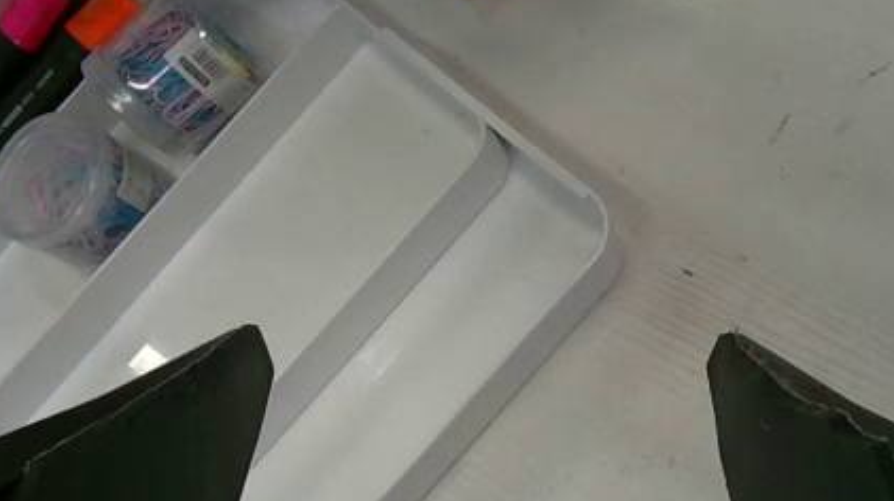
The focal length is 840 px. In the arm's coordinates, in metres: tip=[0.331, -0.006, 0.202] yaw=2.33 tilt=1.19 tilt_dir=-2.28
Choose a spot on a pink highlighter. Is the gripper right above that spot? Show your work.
Pink highlighter: pixel (5, 56)
Spot straight below the gripper: (619, 436)
Gap right in the picture ≈ -0.298 m
Gap up in the picture ≈ 0.186 m
Picture right, in the arm's axes = (cos(yaw), sin(yaw)) = (cos(2.33), sin(2.33)) = (-0.688, 0.725)
Picture up, in the arm's axes = (-sin(yaw), cos(yaw)) = (-0.725, -0.688)
Move = gap right · picture right + gap up · picture up = -0.298 · (-0.688, 0.725) + 0.186 · (-0.725, -0.688) = (0.070, -0.344) m
Goal = tip + move = (0.331, -0.006) + (0.070, -0.344) = (0.401, -0.350) m
Distance to move = √(0.070² + (-0.344)²) = 0.351 m
Lined up (within 0.02 m)? 0.351 ≥ 0.02, so no
